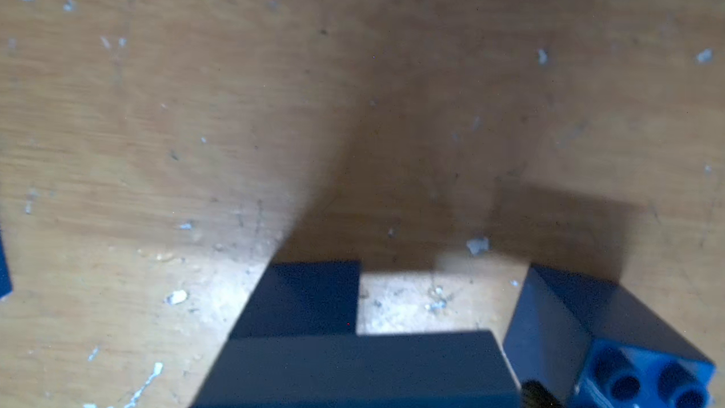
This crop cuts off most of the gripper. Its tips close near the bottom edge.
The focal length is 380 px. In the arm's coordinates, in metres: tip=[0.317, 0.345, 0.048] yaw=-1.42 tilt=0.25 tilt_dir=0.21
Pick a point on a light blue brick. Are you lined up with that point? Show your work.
Light blue brick: at (353, 382)
Spot straight below the gripper: (366, 320)
Error right in the picture ≈ -0.002 m
Error up in the picture ≈ 0.025 m, after correcting for the viewing angle (in raw pixels, the point is below the landing spot)
Picture right, in the arm's axes = (cos(yaw), sin(yaw)) = (cos(-1.42), sin(-1.42)) = (0.150, -0.989)
Picture up, in the arm's axes = (-sin(yaw), cos(yaw)) = (0.989, 0.150)
Move = error right * picture right + error up * picture up = -0.002 * (0.150, -0.989) + 0.025 * (0.989, 0.150) = (0.024, 0.006) m
New position = tip + move = (0.317, 0.345) + (0.024, 0.006) = (0.341, 0.351) m
Distance to move = sqrt(0.024^2 + 0.006^2) = 0.025 m
Lined up (within 0.02 m)? 0.025 >= 0.02, so no
